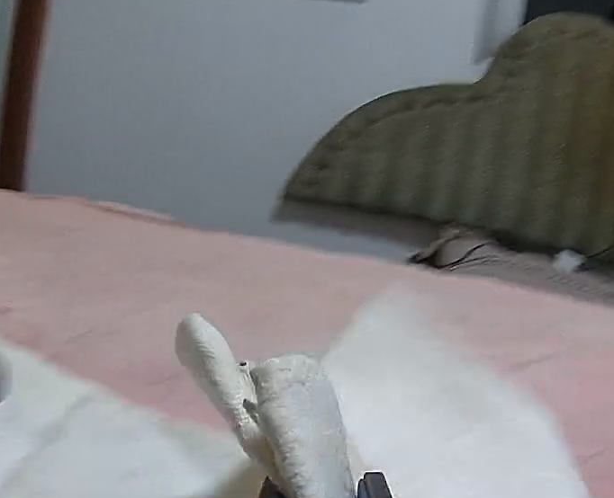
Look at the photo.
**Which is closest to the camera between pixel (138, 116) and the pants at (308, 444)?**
the pants at (308, 444)

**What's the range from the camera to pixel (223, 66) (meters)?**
1.531 meters

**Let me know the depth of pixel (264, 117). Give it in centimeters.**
152.6 centimeters

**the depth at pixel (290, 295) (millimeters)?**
615 millimeters

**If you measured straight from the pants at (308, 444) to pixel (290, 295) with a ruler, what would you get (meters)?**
0.500 meters

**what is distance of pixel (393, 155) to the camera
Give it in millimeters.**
1443 millimeters

